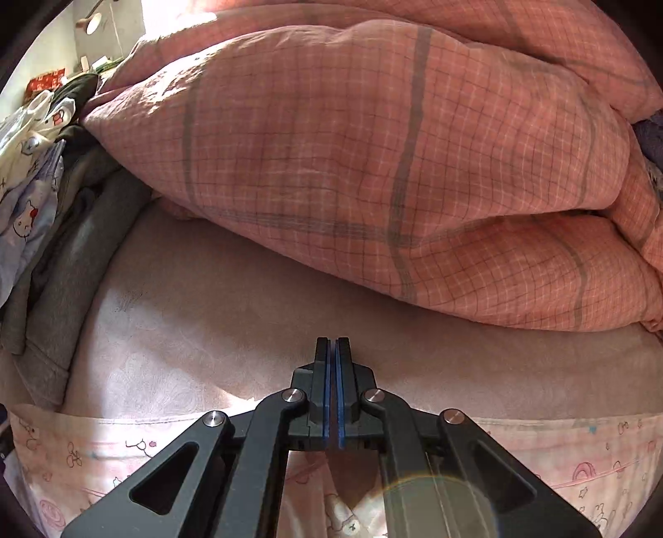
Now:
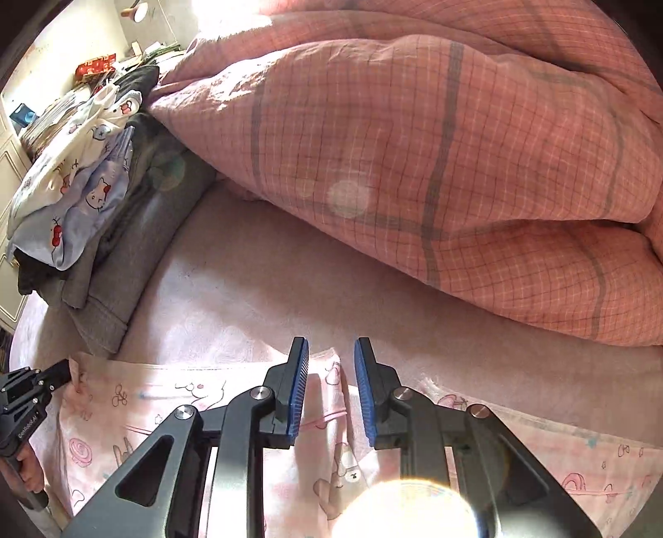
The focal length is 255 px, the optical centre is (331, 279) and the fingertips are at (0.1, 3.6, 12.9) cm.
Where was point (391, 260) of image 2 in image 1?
[355, 276]
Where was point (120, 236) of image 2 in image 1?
[52, 268]
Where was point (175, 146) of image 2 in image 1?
[108, 163]
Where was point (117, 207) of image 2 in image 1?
[47, 234]
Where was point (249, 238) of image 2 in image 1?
[186, 263]
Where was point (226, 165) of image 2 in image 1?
[156, 177]
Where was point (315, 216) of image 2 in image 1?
[260, 230]
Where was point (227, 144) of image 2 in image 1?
[156, 152]
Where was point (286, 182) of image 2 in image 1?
[224, 192]
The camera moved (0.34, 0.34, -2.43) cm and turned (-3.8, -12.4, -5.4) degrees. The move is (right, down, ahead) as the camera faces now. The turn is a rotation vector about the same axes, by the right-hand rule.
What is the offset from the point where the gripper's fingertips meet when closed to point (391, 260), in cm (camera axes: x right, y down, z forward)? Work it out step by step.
Match in image 1: (355, 276)
Lens distortion: small
With the camera's turn undone = (355, 276) rotated by (3.8, 12.4, 5.4) degrees = (414, 264)
Disparity in x = 414 - 391 = 23 px
Pixels from centre = 414 - 331 = 83 px
Depth = (focal length * move right - pixels from centre * move ahead) / disparity = (255 * 0.34 - 83 * (-2.43)) / 23 = (86.7 - (-201.69)) / 23 = 288.39 / 23 = 12.5 cm
Right of the camera = (x - centre x) * depth / focal length = (391 - 331) * 12.5 / 255 = 2.9 cm
Down from the camera = (y - centre y) * depth / focal length = (260 - 279) * 12.5 / 255 = -0.9 cm
From the fingertips = (right, down, depth) - fingertips = (2.9, -0.9, 12.5) - (0.1, 3.6, 12.9) = (2.8, -4.5, -0.4) cm
Between the fingers? no
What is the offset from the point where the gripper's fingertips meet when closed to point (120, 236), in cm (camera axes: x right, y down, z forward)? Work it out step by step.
Match in image 1: (52, 268)
Lens distortion: too large to triangulate
Depth ≈ 17.7 cm
Right of the camera ≈ -19.9 cm
Down from the camera ≈ -4.1 cm
From the fingertips = (right, down, depth) - fingertips = (-19.9, -4.1, 17.7) - (0.1, 3.6, 12.9) = (-20.0, -7.7, 4.8) cm
Between the fingers? no
